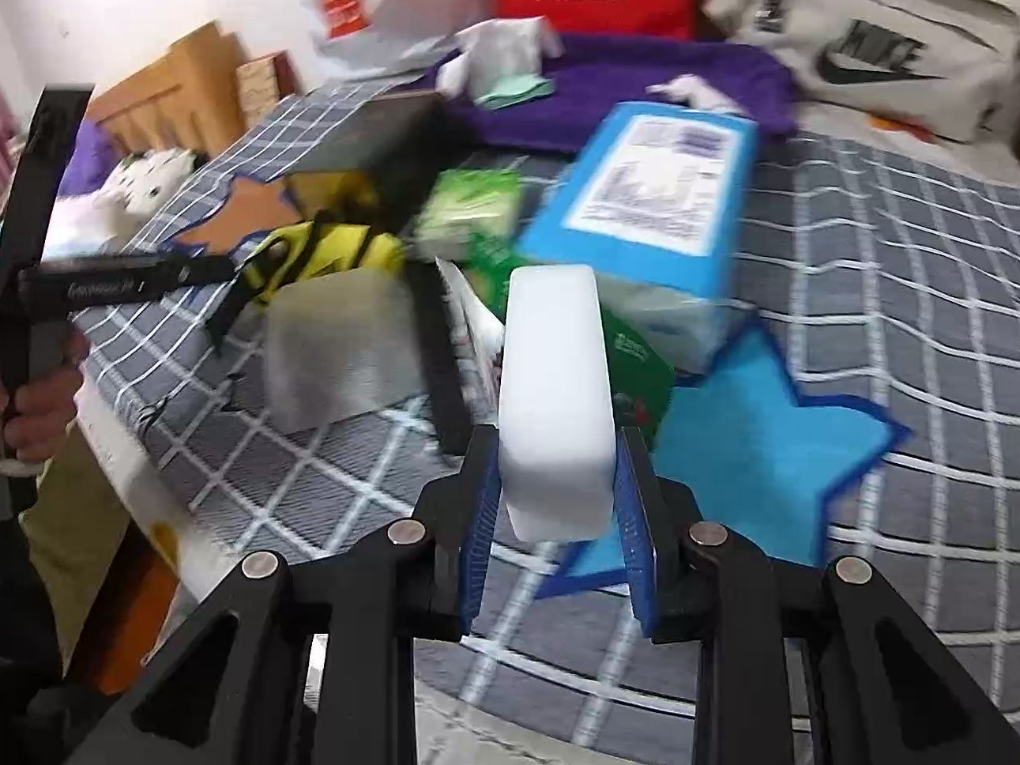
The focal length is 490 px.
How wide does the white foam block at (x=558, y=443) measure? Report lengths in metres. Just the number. 0.028
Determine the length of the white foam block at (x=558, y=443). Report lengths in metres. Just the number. 0.089
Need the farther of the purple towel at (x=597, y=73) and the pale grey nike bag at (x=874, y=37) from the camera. purple towel
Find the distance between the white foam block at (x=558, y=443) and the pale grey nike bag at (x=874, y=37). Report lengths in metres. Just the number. 0.478
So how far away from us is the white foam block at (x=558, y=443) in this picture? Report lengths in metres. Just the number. 0.109
